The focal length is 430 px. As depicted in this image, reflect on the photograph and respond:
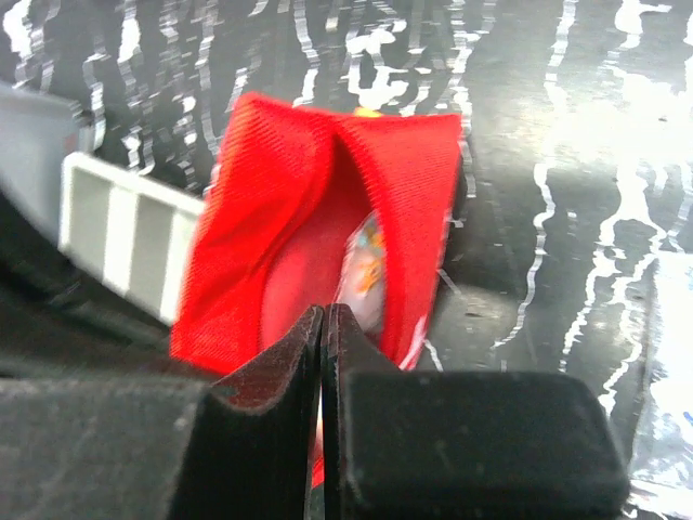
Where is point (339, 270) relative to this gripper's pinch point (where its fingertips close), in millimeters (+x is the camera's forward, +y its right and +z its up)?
(4, 5, 15)

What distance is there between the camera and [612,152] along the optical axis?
0.191 m

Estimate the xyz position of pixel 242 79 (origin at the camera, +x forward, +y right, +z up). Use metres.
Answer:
(0.263, -0.065, 0.114)

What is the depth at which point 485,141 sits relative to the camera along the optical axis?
0.697ft

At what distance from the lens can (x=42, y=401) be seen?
0.033 metres

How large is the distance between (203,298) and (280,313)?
1.13 inches

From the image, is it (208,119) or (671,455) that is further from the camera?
(208,119)

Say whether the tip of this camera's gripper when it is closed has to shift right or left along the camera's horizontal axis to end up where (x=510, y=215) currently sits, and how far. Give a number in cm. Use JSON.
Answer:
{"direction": "right", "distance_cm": 9.0}

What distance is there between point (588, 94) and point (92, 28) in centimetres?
32.9

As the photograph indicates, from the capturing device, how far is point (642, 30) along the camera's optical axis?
179mm

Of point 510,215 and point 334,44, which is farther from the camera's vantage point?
point 334,44

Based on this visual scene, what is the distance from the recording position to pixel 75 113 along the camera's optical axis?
12.28 inches

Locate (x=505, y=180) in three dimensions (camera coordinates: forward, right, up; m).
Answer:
(0.212, 0.079, 0.042)

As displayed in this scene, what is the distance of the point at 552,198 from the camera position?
20.5cm

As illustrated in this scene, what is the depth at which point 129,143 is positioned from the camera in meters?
0.312

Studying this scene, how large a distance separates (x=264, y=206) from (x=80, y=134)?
27.7cm

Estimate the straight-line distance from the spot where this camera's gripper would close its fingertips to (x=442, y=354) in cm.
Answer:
11.8

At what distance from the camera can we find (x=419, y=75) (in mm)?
219

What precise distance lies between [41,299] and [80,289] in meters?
0.012

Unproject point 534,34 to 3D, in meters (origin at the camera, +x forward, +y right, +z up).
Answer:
(0.195, 0.087, 0.106)

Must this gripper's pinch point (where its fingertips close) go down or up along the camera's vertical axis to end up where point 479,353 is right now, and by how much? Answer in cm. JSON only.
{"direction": "down", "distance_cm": 3.3}

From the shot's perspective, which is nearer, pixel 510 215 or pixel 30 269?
pixel 30 269

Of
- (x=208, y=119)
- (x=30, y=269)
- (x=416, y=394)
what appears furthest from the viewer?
(x=208, y=119)

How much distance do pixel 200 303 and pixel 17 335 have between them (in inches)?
1.81

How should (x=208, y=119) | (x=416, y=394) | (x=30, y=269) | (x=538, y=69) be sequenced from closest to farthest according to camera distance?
(x=416, y=394) → (x=30, y=269) → (x=538, y=69) → (x=208, y=119)

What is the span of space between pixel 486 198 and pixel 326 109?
103mm

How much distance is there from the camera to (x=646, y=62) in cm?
18.0
